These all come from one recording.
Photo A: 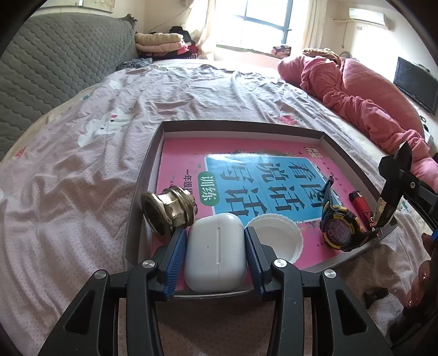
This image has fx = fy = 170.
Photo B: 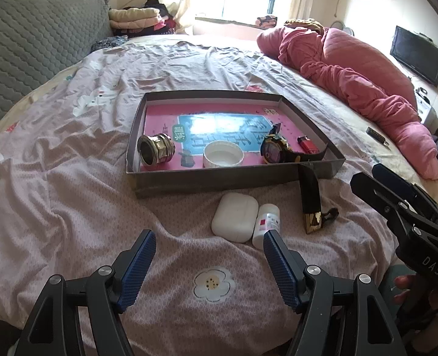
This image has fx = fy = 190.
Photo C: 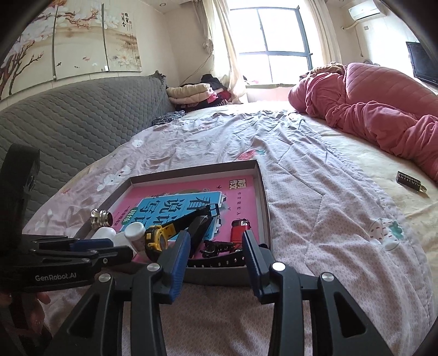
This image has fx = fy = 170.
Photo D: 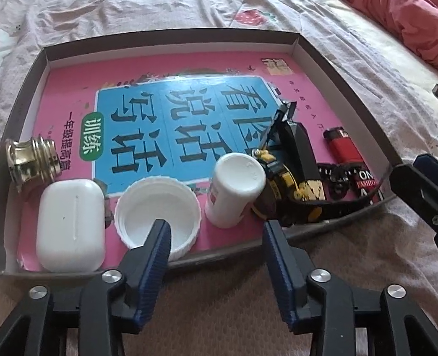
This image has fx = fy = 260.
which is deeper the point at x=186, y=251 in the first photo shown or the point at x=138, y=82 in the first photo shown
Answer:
Farther: the point at x=138, y=82 in the first photo shown
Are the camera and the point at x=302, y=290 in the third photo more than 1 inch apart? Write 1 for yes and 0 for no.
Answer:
1
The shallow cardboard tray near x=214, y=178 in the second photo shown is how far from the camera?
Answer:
The camera is 7.9 inches from the shallow cardboard tray near x=214, y=178 in the second photo shown.
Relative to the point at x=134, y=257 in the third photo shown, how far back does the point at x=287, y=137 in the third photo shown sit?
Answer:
The point at x=287, y=137 in the third photo shown is 11.5 inches farther back.
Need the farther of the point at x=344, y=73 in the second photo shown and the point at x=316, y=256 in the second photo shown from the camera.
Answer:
I think the point at x=344, y=73 in the second photo shown.
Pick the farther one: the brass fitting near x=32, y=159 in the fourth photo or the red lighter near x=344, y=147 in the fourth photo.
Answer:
The red lighter is the farther one.
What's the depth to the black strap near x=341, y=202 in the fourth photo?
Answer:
Its depth is about 5.7 inches.
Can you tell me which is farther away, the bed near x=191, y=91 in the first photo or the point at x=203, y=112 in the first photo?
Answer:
The bed near x=191, y=91 in the first photo is the farther one.
